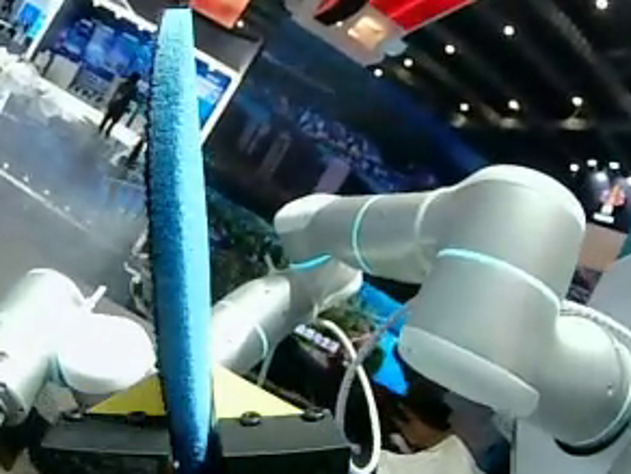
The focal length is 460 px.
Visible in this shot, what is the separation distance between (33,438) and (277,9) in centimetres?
740.1

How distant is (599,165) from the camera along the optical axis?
695.4 centimetres

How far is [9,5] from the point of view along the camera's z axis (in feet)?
17.179

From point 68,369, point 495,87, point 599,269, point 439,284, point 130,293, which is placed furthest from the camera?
point 495,87

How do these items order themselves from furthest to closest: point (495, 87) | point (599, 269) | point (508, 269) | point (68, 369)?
point (495, 87)
point (599, 269)
point (68, 369)
point (508, 269)

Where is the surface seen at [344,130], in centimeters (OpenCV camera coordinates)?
(46.9, -158.3, 681.5)

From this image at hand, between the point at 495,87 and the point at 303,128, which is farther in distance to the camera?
the point at 495,87

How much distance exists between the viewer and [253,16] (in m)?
6.673

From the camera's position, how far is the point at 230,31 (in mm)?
6622

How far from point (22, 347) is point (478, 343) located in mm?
416

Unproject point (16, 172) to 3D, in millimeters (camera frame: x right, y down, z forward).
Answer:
(-2571, -542, 3328)

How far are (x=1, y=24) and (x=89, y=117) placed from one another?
2.110 meters

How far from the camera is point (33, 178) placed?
3491 millimetres

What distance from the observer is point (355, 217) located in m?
0.568

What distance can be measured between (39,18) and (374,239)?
7.367 metres

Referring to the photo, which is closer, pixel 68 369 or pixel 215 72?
pixel 68 369

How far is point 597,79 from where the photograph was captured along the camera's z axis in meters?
5.596

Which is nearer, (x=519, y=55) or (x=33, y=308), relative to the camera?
(x=33, y=308)

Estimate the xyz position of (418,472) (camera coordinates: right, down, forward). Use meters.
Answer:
(0.508, 1.051, 1.841)

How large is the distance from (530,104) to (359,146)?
3239 millimetres

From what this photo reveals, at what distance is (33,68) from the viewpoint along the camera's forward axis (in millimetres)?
5612

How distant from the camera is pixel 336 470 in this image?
8.3 cm

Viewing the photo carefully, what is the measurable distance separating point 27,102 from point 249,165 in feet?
10.907
